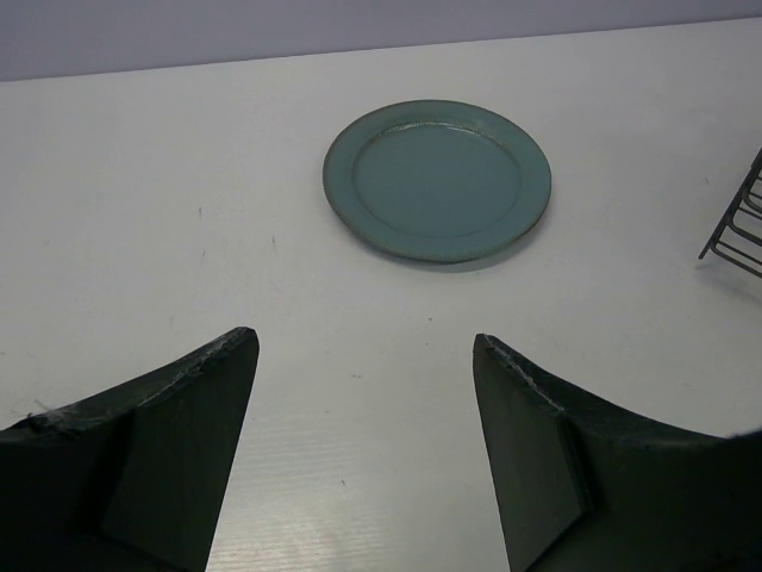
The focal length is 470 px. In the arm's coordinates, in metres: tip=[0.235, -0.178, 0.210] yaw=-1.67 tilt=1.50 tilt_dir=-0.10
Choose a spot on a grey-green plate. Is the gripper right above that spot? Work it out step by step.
Grey-green plate: at (437, 179)
Going straight down, the gripper lands at: (363, 488)
Error right in the picture ~ 0.064 m
Error up in the picture ~ 0.283 m
Picture right, in the arm's axes = (cos(yaw), sin(yaw)) = (cos(-1.67), sin(-1.67)) = (-0.099, -0.995)
Picture up, in the arm's axes = (-sin(yaw), cos(yaw)) = (0.995, -0.099)
Move = error right * picture right + error up * picture up = 0.064 * (-0.099, -0.995) + 0.283 * (0.995, -0.099) = (0.275, -0.092) m
New position = tip + move = (0.235, -0.178) + (0.275, -0.092) = (0.510, -0.270) m
Distance to move = sqrt(0.275**2 + (-0.092)**2) = 0.290 m
Lined up (within 0.02 m)? 0.290 >= 0.02, so no
